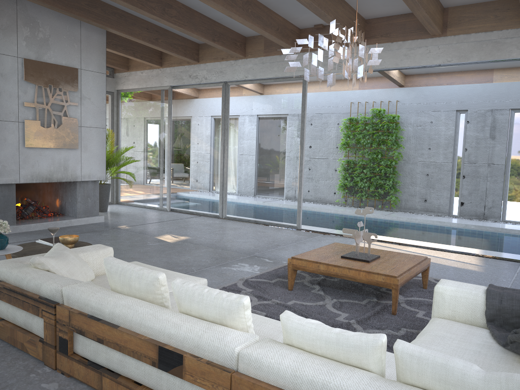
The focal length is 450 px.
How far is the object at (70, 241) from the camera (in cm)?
419.4
